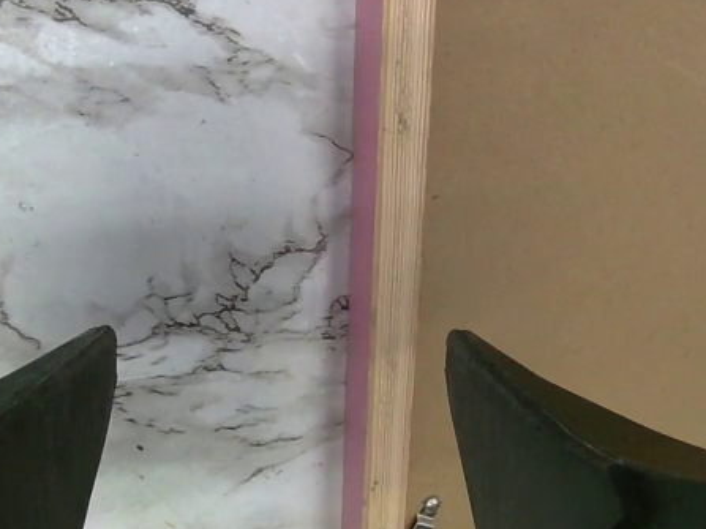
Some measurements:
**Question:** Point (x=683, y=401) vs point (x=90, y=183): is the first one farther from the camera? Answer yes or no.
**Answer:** Yes.

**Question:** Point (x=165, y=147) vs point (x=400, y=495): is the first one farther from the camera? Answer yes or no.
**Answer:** No.

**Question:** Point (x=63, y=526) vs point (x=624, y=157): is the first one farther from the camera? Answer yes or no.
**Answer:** No.

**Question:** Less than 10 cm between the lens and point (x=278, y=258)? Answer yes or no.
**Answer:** No.

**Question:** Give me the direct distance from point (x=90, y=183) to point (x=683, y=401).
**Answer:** 23.2 cm.

